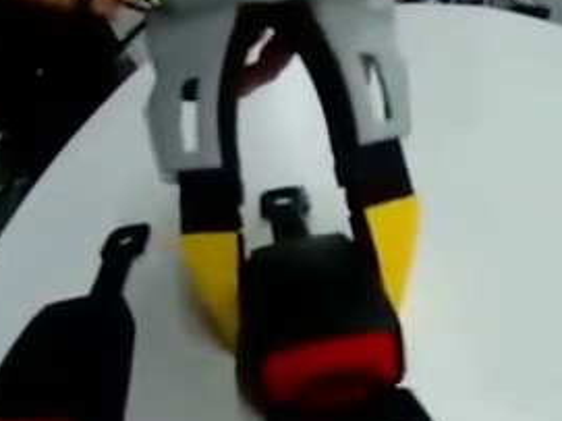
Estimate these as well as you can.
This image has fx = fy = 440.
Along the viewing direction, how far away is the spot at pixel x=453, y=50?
24.6 inches
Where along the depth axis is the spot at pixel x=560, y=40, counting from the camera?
30.9 inches
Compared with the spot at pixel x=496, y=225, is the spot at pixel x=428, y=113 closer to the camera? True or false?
False
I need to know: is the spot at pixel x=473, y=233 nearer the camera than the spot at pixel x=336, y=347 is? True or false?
False
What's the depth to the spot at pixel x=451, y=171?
10.9 inches
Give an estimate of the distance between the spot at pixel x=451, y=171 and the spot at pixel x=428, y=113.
4.7 inches
